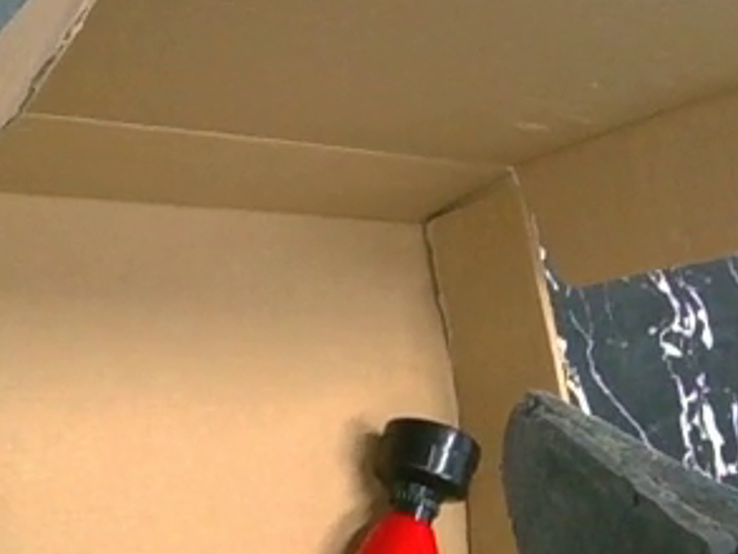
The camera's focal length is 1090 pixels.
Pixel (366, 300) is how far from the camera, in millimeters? About 496 millimeters from the camera.
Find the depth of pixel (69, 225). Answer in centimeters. Maybe 41.6 centimeters.
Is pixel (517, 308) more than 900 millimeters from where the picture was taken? no
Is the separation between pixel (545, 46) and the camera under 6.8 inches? no
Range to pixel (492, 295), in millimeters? That's 498 millimeters.
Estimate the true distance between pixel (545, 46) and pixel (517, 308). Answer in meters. It's about 0.169 meters.
